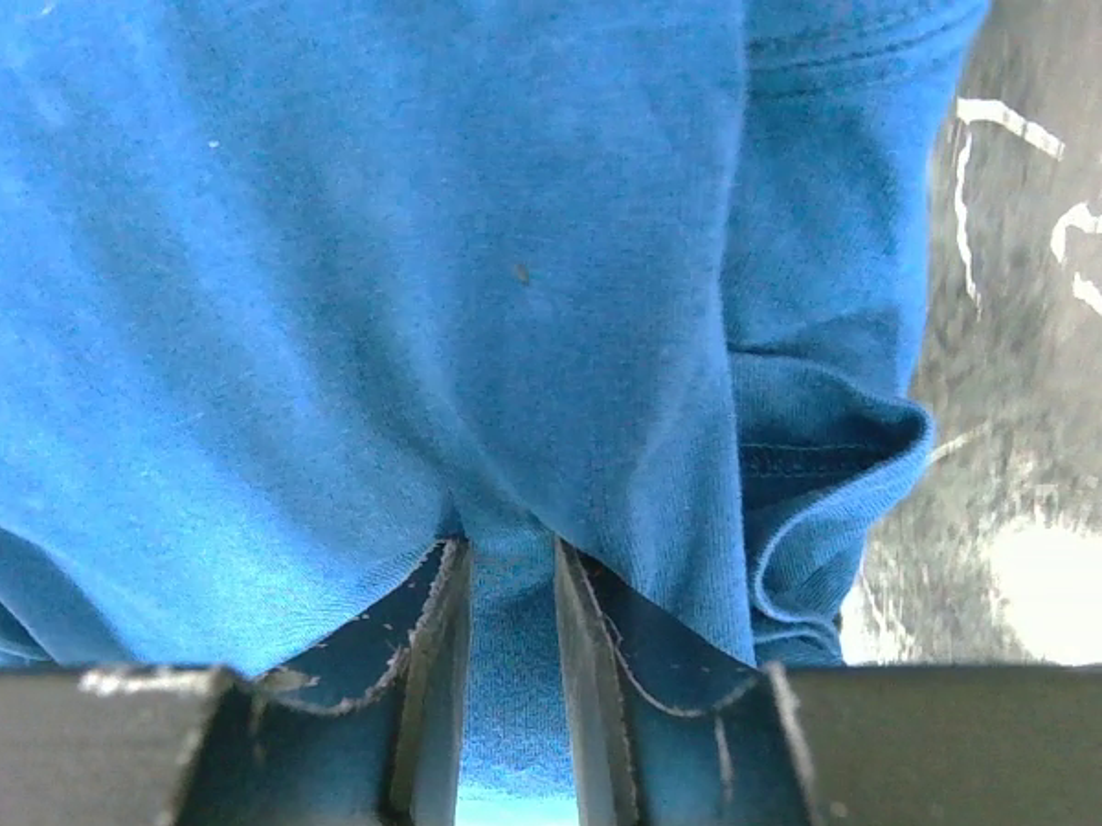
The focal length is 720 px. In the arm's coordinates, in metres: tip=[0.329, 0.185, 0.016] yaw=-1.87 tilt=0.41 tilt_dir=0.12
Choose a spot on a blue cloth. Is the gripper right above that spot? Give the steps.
Blue cloth: pixel (313, 289)
Where the gripper would land: (513, 541)
Gap right in the image: about -0.030 m
Gap up in the image: about 0.056 m
Image right, in the arm's axes = (cos(yaw), sin(yaw)) = (cos(-1.87), sin(-1.87)) = (-0.295, -0.956)
Image up, in the arm's axes = (-sin(yaw), cos(yaw)) = (0.956, -0.295)
Move = gap right * image right + gap up * image up = -0.030 * (-0.295, -0.956) + 0.056 * (0.956, -0.295) = (0.062, 0.012) m
Target = tip + move = (0.329, 0.185) + (0.062, 0.012) = (0.391, 0.197) m
Distance to move = sqrt(0.062^2 + 0.012^2) = 0.063 m
Lined up (within 0.02 m)? 0.063 >= 0.02, so no
